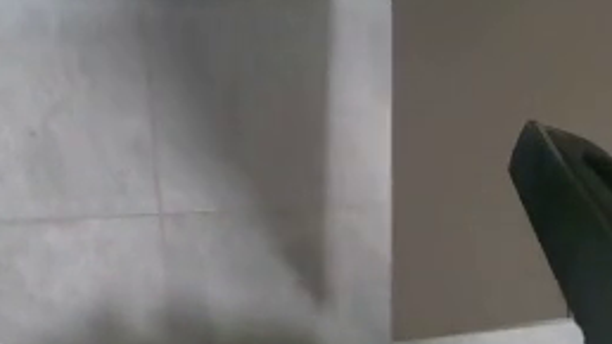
Judging by depth only, is the spot at pixel (319, 283) nearer to the viewer than the spot at pixel (572, 36)? Reply YES or NO.
NO.

Straight-line distance, the spot at pixel (48, 233) to the spot at pixel (15, 100)?
14.6 cm.

What's the distance from my viewpoint to the spot at pixel (48, 233)?
75.5 cm.

